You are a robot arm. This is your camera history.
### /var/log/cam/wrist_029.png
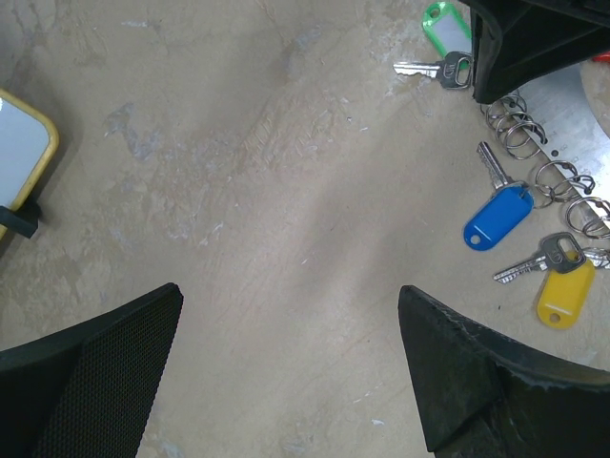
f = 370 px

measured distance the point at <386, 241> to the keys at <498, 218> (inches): 3
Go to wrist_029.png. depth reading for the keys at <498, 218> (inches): 9
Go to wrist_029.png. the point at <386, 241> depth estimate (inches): 10
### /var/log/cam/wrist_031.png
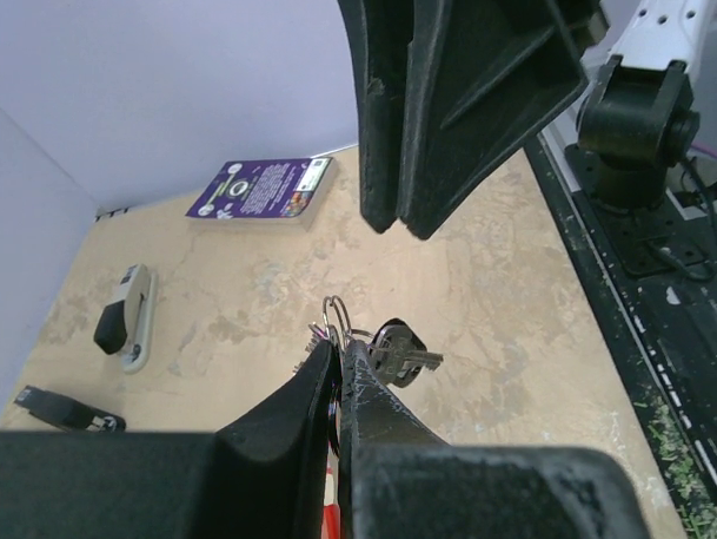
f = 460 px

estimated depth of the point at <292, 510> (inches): 2
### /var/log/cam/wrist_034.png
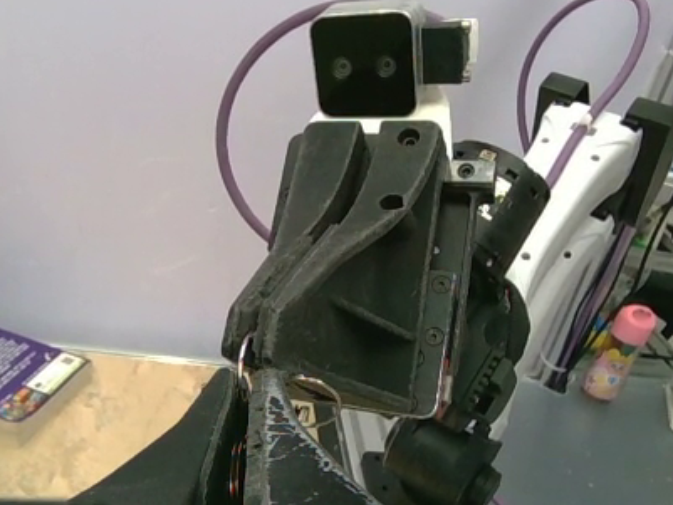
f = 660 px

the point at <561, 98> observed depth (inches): 19
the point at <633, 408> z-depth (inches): 34
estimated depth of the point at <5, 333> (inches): 27
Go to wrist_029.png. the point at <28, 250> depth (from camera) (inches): 13
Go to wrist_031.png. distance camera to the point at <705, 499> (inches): 13
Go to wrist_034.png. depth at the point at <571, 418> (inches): 32
